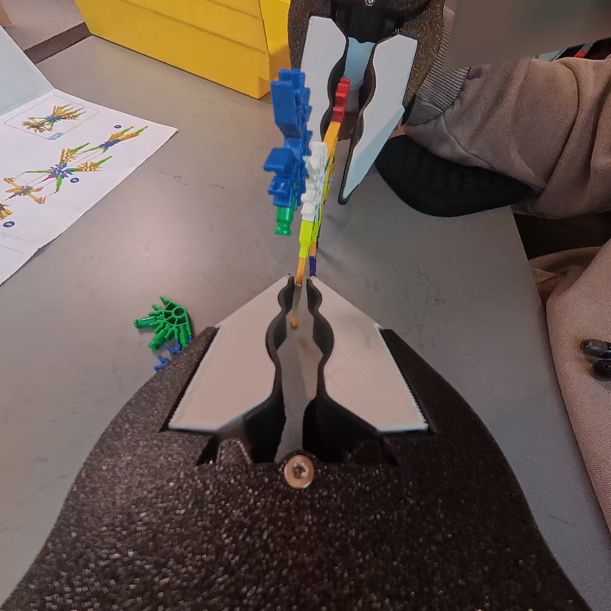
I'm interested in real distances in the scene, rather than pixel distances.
The spot at 572,513 and the spot at 595,157 sit about 12 in from each other.
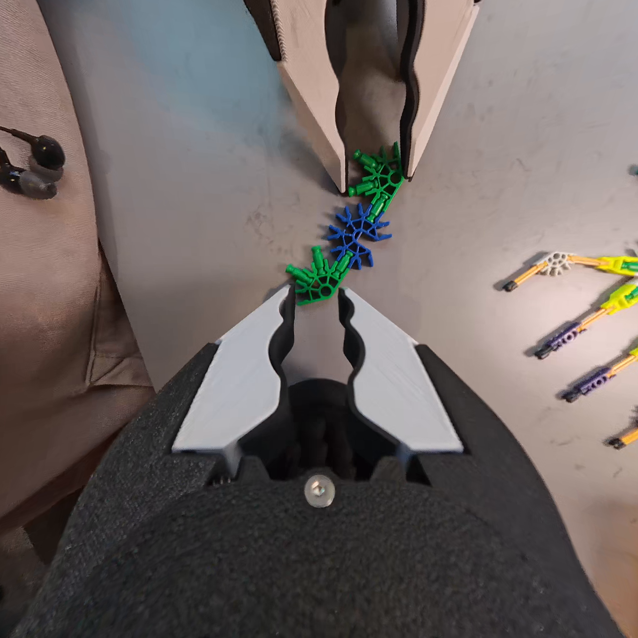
The spot at 146,301 and the spot at 403,383 sit about 7 in from each other.
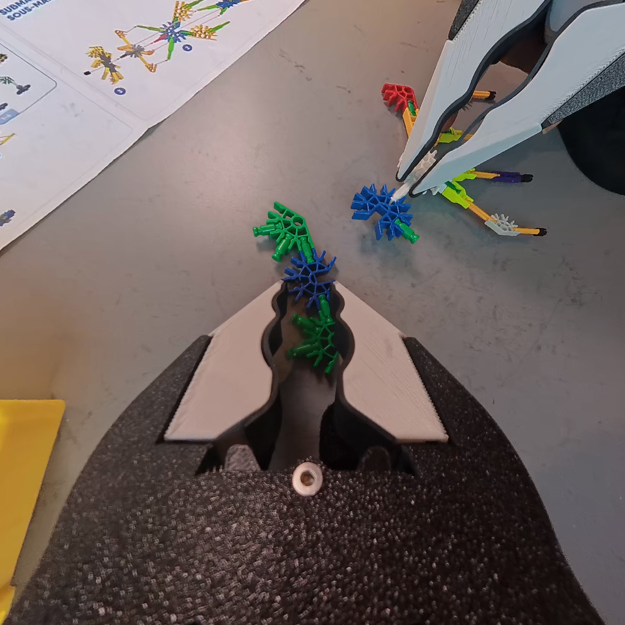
The spot at 56,358 and the spot at 620,84 sit about 11 in from each other.
